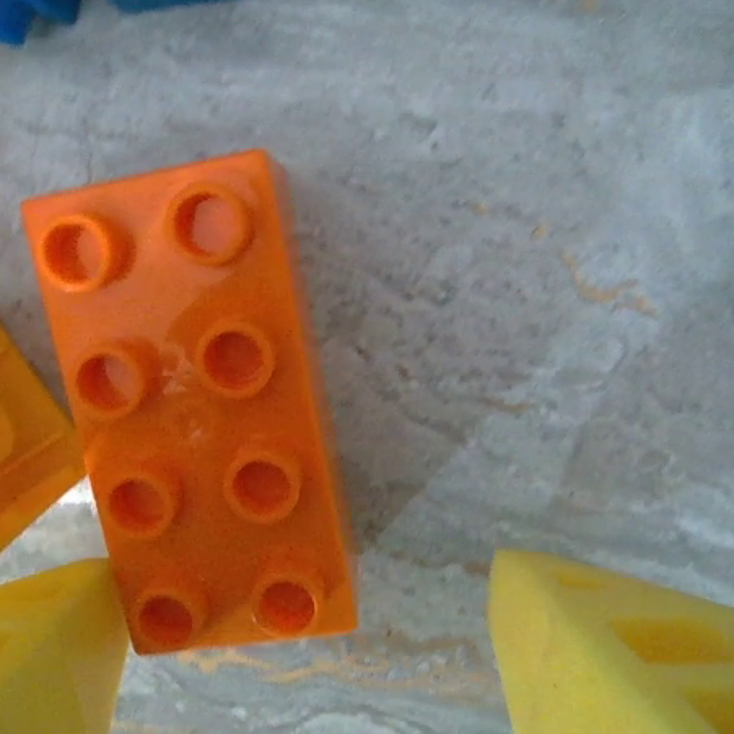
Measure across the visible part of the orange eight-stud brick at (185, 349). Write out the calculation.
Actual size ≈ 6.2 cm
Endpoints: (147, 174), (250, 642)
Size in pixels = √((250 - 147)² + (642 - 174)²) = 479 px
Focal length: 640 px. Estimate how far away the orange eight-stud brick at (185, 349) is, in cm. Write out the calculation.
Depth = focal length · actual size / size in pixels = 640 · 6.2 / 479 = 8.3 cm
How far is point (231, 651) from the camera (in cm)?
10.7
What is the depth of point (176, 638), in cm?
8.4
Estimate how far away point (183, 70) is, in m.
0.092
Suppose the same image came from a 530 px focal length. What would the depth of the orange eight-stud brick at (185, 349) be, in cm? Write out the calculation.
Depth = focal length · actual size / size in pixels = 530 · 6.2 / 479 = 6.9 cm
